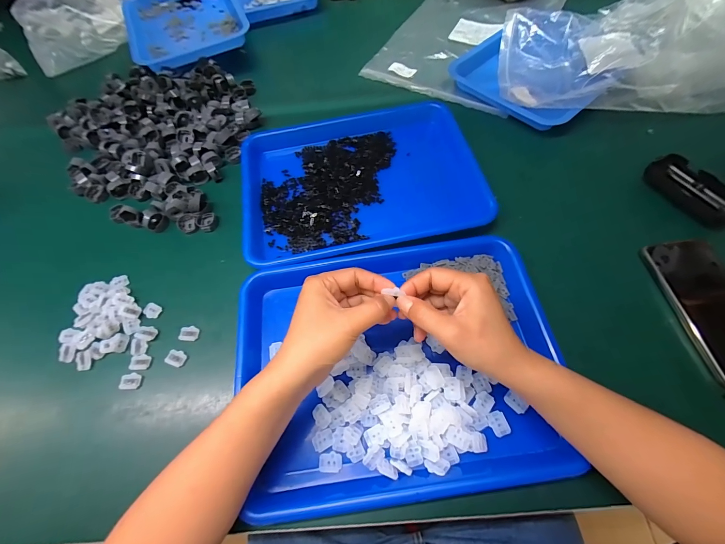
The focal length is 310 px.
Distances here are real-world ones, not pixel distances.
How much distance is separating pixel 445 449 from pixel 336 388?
0.120 meters

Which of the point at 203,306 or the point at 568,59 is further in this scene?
the point at 568,59

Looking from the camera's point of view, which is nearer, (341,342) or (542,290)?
(341,342)

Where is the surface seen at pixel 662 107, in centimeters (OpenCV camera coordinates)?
(43.9, -24.2, 45.7)

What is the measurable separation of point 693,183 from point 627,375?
0.310 meters

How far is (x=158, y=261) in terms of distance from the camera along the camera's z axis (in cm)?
42.3

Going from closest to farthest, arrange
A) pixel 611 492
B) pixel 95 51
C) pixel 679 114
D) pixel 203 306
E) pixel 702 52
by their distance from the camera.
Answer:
pixel 611 492 < pixel 203 306 < pixel 679 114 < pixel 702 52 < pixel 95 51

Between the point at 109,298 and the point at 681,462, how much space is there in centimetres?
57.4

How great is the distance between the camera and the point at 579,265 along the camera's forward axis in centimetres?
57.0

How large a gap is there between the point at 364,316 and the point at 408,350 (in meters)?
0.114

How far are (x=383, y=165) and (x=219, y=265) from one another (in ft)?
0.897

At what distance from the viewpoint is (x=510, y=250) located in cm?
36.4

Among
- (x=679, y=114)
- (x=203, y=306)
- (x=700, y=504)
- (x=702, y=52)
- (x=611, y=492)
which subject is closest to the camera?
(x=700, y=504)

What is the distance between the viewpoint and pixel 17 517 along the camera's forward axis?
0.309m

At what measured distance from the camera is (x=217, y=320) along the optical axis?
1.247 ft

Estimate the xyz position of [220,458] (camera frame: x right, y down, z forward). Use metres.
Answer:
(-0.107, 0.141, 0.236)

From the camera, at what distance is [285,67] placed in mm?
595

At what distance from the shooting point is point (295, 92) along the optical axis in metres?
0.579

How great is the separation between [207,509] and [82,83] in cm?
84.8

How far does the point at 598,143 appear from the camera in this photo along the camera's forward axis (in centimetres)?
47.6

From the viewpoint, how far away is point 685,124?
46.2 cm

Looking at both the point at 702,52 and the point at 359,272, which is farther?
the point at 702,52

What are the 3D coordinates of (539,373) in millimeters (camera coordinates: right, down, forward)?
(136, 78, 239)
